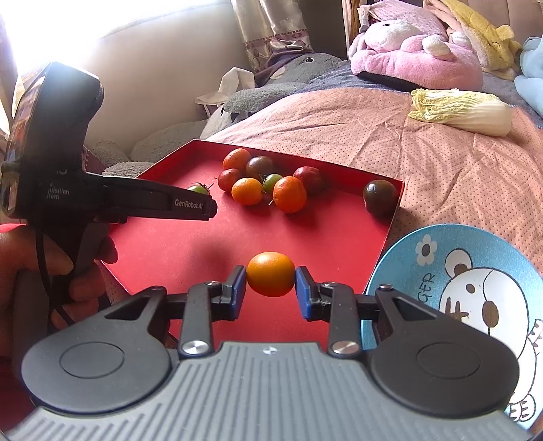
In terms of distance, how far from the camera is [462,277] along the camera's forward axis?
17.7cm

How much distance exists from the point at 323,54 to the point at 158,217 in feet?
4.792

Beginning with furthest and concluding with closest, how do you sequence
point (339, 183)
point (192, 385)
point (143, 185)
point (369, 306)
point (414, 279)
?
point (339, 183)
point (414, 279)
point (143, 185)
point (369, 306)
point (192, 385)

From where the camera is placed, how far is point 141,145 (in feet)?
3.261

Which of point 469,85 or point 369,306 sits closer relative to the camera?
point 369,306

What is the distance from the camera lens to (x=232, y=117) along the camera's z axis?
0.903 meters

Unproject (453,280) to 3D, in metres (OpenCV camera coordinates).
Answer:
(0.162, 0.061, 0.177)

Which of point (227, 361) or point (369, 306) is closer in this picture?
point (227, 361)

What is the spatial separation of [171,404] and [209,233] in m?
0.243

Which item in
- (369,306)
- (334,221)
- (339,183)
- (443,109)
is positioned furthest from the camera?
(443,109)

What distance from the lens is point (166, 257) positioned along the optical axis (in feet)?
0.839

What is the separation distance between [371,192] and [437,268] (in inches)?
3.95

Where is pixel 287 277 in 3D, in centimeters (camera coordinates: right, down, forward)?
(0.9, 3.3, 12.8)

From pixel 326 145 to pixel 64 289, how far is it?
0.369 meters

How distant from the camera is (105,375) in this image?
0.127ft

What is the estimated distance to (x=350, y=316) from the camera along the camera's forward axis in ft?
0.234

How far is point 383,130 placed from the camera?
1.221 feet

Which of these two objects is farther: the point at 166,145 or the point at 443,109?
the point at 166,145

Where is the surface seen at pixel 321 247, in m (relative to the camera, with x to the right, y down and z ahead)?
(0.048, 0.032, 0.236)

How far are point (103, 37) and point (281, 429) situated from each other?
137.7 centimetres

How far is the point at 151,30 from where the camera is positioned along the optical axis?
0.934 metres

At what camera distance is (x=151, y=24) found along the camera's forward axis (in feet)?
3.004

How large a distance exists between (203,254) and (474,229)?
27.1 centimetres
